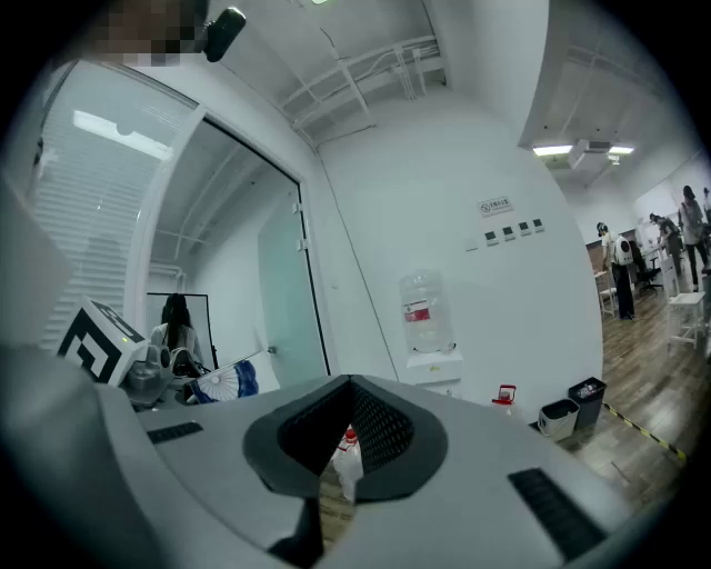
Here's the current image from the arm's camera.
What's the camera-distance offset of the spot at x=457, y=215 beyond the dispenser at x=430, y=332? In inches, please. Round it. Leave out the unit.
8
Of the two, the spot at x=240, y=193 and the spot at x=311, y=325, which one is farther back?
spot at x=240, y=193
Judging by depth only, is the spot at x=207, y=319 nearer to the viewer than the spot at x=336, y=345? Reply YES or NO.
NO
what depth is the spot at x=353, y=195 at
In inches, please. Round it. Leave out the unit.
53
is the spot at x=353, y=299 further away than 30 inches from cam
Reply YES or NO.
YES
